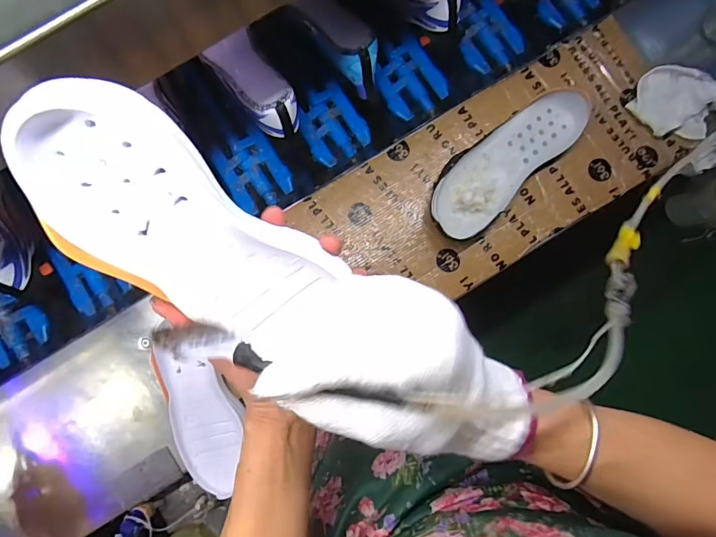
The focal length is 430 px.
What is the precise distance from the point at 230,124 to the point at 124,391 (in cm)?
41.0

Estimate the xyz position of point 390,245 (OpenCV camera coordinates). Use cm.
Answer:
(4.5, -3.2, 60.3)

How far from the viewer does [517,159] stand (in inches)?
23.07

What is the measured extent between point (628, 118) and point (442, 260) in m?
0.327

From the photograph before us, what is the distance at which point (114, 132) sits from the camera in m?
0.219

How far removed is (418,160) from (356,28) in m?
0.193

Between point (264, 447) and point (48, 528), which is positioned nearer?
point (264, 447)

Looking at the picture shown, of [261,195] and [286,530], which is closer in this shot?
[286,530]

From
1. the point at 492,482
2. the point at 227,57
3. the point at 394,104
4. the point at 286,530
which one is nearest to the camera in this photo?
the point at 286,530

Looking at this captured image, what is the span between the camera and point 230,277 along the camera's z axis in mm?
279

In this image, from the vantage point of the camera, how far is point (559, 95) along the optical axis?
57.8 cm

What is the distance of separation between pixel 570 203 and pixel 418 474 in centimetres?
44.4

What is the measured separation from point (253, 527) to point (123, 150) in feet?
0.867

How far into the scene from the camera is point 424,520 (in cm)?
33.3

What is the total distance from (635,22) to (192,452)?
877 millimetres

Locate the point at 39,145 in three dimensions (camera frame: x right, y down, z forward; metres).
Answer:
(-0.155, -0.060, 0.211)

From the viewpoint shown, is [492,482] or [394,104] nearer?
[492,482]

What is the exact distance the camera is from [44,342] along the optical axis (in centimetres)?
62.3

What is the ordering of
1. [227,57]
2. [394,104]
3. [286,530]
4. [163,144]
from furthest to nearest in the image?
[394,104]
[227,57]
[286,530]
[163,144]

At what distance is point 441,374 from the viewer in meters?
0.196

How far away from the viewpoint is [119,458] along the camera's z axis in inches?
23.07

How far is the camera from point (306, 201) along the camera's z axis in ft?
1.986

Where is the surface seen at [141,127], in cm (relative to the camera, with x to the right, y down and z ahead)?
(-11.1, -7.3, 22.2)
